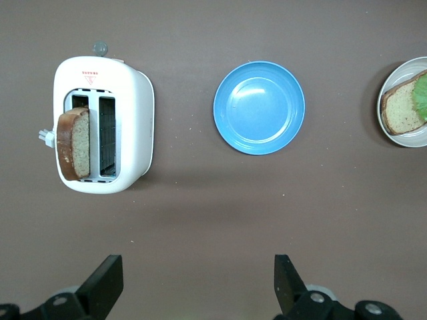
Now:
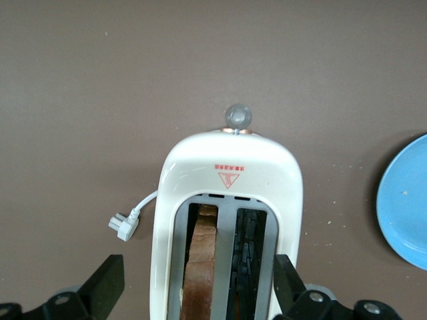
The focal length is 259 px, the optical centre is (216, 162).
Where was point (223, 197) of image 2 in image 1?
[90, 90]
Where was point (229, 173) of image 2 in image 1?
[90, 76]
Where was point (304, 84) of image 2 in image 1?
[166, 36]
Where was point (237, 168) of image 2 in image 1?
[94, 73]
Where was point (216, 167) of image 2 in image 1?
[83, 72]
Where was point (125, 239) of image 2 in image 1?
[50, 145]
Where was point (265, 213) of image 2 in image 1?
[114, 99]
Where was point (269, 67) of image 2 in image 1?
[142, 24]
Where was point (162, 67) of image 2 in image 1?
[67, 23]
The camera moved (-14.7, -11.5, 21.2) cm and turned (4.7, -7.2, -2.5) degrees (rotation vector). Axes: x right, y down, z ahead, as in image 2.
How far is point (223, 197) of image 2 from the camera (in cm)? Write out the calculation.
In image 1: (90, 90)
Lens distortion: small
Without the rotation = (90, 90) rotated by (-4.7, 7.2, 2.5) degrees = (133, 111)
Disparity in x = 133 - 223 = -90 px
Pixels from centre = 133 - 216 = -83 px
Depth = (focal length * move right - pixels from centre * move ahead) / disparity = (259 * (-14.7) - (-83) * 21.2) / (-90) = (-3807.3 - (-1759.6)) / (-90) = -2047.7 / (-90) = 22.8 cm
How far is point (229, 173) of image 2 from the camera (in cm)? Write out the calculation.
In image 1: (90, 76)
Lens distortion: small
Without the rotation = (90, 76) rotated by (-4.7, 7.2, 2.5) degrees = (134, 98)
Disparity in x = 134 - 229 = -95 px
Pixels from centre = 134 - 216 = -82 px
Depth = (focal length * move right - pixels from centre * move ahead) / disparity = (259 * (-14.7) - (-82) * 21.2) / (-95) = (-3807.3 - (-1738.4)) / (-95) = -2068.9 / (-95) = 21.8 cm
